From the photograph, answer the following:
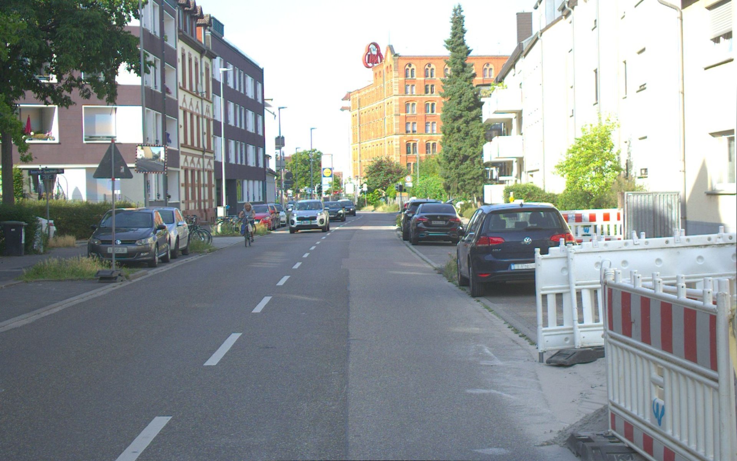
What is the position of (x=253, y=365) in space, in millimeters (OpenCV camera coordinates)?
(-1055, 1299, 12336)

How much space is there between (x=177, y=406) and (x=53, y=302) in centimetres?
1141

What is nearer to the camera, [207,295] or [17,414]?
[17,414]

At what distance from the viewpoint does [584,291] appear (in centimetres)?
1236

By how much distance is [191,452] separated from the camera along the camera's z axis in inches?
321

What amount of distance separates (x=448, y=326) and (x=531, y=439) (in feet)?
24.7

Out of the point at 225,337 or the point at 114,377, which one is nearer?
the point at 114,377

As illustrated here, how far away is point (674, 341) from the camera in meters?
6.72

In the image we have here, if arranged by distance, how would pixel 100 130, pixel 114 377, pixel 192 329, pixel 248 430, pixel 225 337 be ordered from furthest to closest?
pixel 100 130
pixel 192 329
pixel 225 337
pixel 114 377
pixel 248 430

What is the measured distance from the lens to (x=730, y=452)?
5.95 metres

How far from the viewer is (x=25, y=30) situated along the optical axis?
37.4 metres

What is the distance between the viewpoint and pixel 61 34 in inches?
1872

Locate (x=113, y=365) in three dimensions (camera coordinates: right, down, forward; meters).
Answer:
(-2.42, 1.32, 12.57)

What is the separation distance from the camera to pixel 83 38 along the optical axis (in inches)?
1738

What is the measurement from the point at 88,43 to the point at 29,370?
1306 inches

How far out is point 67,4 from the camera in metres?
45.9

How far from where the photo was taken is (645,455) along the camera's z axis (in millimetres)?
7375

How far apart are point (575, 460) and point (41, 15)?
38.2 meters

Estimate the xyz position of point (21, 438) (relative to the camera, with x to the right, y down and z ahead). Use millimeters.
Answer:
(-2307, 1409, 8799)

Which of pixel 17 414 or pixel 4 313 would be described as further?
pixel 4 313

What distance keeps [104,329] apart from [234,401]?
651 centimetres

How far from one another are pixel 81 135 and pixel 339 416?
5564cm

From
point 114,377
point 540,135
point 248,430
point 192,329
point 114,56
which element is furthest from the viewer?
point 540,135
